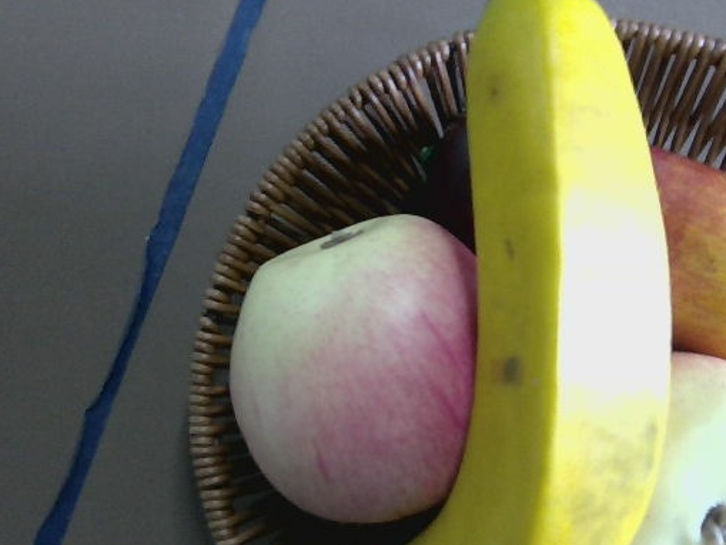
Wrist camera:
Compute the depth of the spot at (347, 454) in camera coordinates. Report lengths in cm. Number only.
15.2
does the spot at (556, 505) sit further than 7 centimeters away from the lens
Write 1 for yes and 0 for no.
1
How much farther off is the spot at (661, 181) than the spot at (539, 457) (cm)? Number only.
5.5
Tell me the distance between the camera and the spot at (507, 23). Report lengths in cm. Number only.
16.1
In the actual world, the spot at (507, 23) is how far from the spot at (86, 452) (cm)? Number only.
20.6
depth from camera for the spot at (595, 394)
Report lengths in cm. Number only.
12.8
